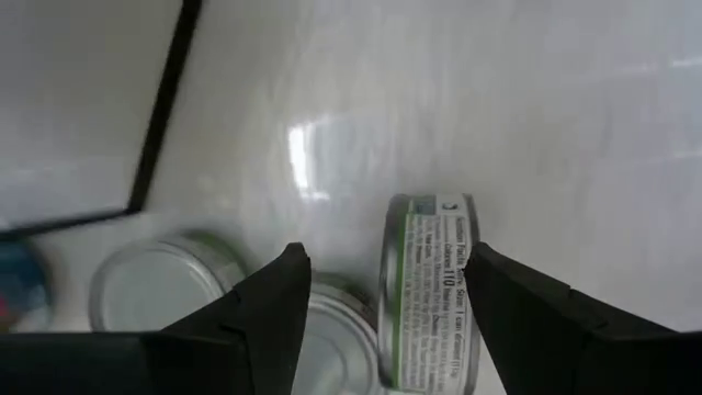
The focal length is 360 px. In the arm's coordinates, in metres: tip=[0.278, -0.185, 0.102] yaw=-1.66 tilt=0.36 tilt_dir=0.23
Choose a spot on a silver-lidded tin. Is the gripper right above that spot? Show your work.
Silver-lidded tin: pixel (428, 327)
Going straight down, the gripper lands at: (392, 235)
Gap right in the image ≈ 0.013 m
Gap up in the image ≈ -0.024 m
Image right, in the arm's axes = (cos(yaw), sin(yaw)) = (cos(-1.66), sin(-1.66)) = (-0.089, -0.996)
Image up, in the arm's axes = (-sin(yaw), cos(yaw)) = (0.996, -0.089)
Move = gap right × image right + gap up × image up = 0.013 × (-0.089, -0.996) + (-0.024) × (0.996, -0.089) = (-0.025, -0.011) m
New position = tip + move = (0.278, -0.185) + (-0.025, -0.011) = (0.253, -0.196) m
Length of the move = √((-0.025)² + (-0.011)²) = 0.027 m
Lined up (within 0.02 m)? 0.027 ≥ 0.02, so no
